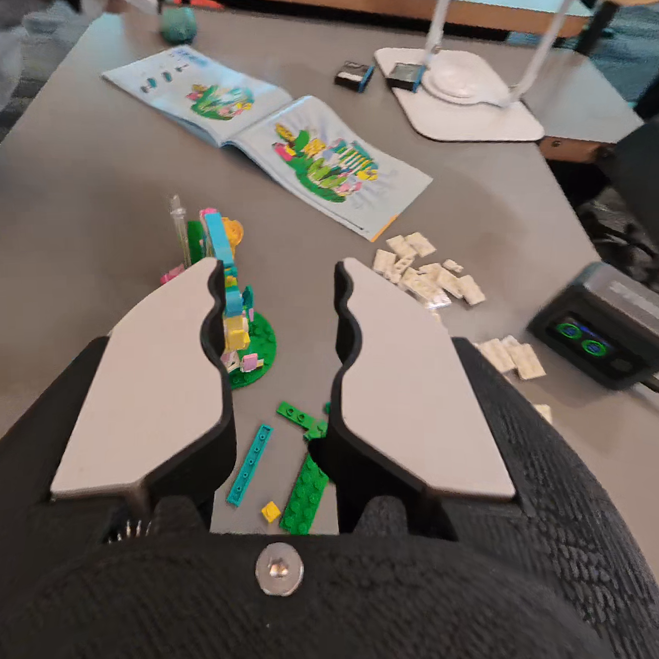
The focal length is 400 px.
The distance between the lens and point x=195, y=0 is 576 mm.
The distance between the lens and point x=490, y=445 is 76 mm.
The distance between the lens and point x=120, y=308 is 280 mm.
